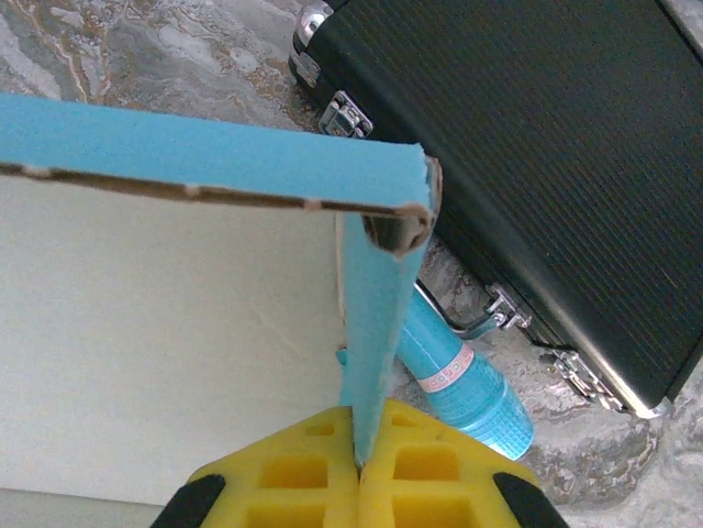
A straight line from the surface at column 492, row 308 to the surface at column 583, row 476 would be 15 cm long.
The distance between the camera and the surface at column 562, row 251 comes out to 23 cm.
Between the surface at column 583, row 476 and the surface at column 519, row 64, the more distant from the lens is the surface at column 583, row 476.
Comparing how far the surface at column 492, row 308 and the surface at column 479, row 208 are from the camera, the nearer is the surface at column 479, row 208.
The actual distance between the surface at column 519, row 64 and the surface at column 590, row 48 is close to 5 cm.
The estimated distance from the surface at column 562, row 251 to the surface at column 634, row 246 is 5 cm.
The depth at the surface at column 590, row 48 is 25 cm.
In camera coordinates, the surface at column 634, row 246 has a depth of 25 cm.
